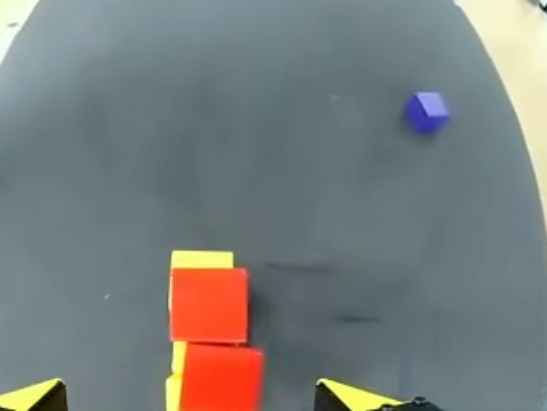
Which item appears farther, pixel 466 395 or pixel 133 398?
pixel 466 395

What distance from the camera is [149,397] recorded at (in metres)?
0.207

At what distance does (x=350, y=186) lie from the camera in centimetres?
29.0

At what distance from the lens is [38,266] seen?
0.231m

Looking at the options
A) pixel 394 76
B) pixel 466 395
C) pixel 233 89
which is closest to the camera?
pixel 466 395

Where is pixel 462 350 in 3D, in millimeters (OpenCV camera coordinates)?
(172, 114, 249)

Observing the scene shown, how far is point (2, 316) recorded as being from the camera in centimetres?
21.0

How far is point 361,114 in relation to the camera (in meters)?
0.323

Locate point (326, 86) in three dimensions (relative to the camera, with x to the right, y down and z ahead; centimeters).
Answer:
(5.6, -12.1, 33.1)

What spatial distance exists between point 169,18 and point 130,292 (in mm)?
316

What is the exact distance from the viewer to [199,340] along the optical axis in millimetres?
122

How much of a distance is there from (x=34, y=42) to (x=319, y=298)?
1.480 feet

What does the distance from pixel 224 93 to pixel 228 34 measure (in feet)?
0.298

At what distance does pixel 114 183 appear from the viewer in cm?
26.7

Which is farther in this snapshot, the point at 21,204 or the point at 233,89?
the point at 233,89

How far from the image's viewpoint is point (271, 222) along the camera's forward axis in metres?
0.269

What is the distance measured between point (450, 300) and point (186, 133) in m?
0.272

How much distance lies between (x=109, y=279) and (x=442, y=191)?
12.01 inches

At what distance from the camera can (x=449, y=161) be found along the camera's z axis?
1.042ft

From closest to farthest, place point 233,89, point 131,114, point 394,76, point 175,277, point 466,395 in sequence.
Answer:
point 175,277, point 466,395, point 131,114, point 233,89, point 394,76

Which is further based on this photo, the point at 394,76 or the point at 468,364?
the point at 394,76

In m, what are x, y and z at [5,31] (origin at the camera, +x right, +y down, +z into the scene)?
(-1.324, -1.037, 1.247)

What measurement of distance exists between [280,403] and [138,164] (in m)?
0.225
